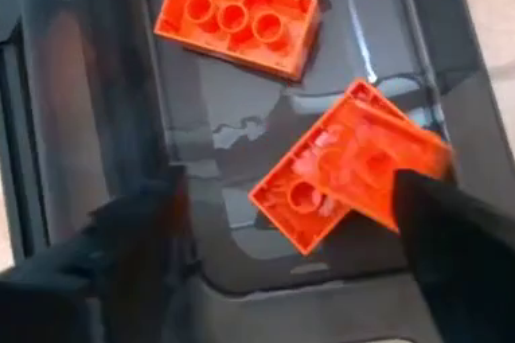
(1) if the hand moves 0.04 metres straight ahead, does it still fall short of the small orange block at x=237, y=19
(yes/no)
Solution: yes
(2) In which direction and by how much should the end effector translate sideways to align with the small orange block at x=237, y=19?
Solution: Just about 1.6 centimetres left.
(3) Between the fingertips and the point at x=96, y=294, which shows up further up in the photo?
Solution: In the photo, the fingertips appear further up.
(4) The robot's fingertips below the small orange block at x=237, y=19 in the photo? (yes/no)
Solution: Yes.
